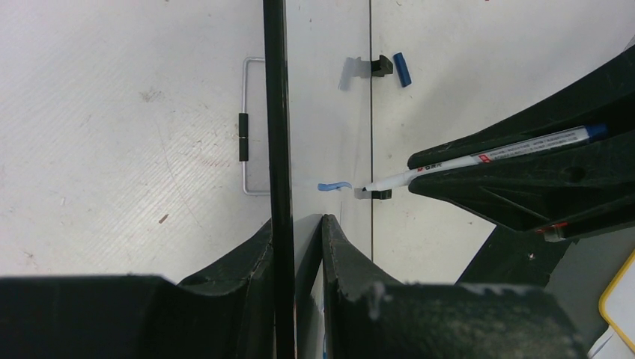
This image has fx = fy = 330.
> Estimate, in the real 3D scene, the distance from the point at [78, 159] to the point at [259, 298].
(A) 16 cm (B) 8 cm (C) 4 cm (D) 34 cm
D
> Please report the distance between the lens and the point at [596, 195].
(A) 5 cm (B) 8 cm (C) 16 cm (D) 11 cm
C
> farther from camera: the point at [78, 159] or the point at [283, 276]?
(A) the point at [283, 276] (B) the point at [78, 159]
B
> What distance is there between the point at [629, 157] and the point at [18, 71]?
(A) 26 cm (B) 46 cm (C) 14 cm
B
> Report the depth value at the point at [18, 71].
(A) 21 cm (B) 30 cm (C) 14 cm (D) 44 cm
B
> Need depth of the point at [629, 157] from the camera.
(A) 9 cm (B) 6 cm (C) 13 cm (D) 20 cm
C
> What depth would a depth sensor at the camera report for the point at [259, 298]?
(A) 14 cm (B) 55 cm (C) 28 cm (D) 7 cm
D
